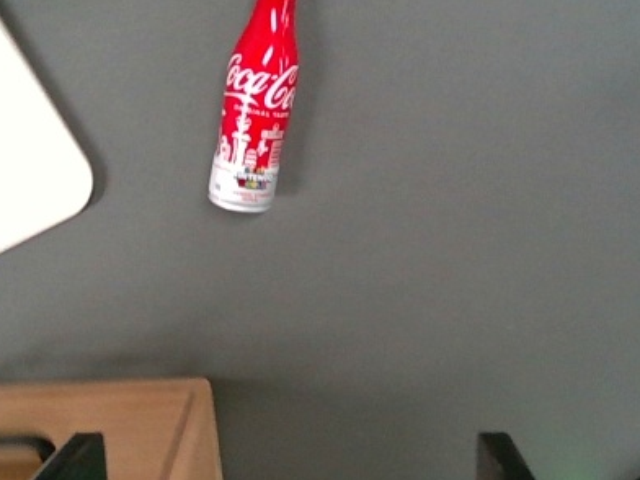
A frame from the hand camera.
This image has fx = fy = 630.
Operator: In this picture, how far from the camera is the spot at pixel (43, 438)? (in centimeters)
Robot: 46.9
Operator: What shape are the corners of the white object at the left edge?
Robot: The visible corner is rounded.
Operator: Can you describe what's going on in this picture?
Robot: A red and white Coca-Cola bottle sits on a plain grey surface. Part of a flat white object shows at the left edge, and a light brown wooden item is in the lower left corner. Two dark gripper tips poke in at the bottom of the view.
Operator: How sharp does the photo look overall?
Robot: Slightly soft and a bit grainy.
